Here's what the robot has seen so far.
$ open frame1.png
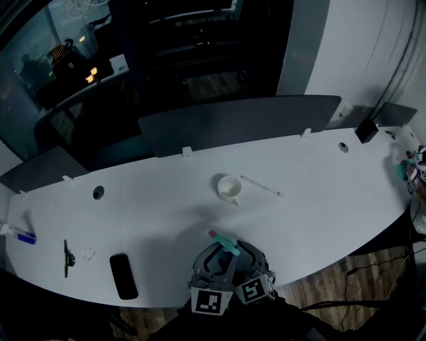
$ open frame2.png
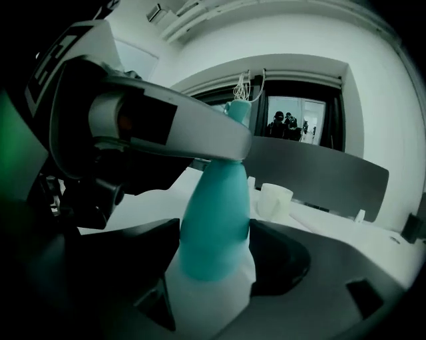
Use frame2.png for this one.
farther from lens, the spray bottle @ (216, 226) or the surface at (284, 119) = the surface at (284, 119)
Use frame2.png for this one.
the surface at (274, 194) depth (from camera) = 8 in
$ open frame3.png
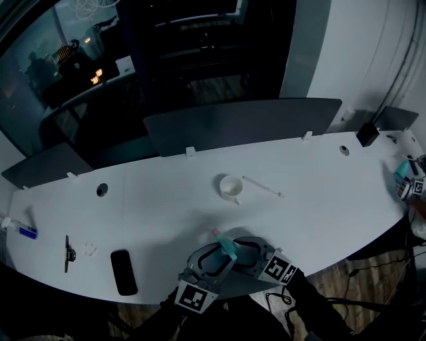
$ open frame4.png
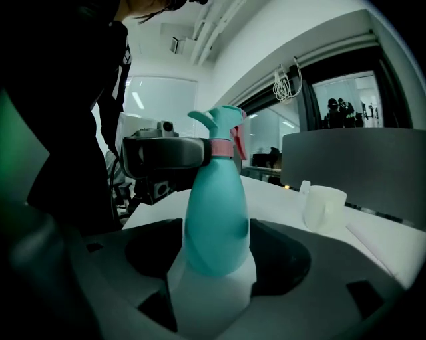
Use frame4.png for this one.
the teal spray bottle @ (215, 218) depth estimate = 3 in
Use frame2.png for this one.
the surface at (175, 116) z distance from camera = 2 in
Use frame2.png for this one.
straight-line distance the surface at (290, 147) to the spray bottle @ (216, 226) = 18 in
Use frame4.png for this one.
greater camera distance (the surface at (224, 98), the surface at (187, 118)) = the surface at (187, 118)
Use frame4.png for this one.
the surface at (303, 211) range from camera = 8 in
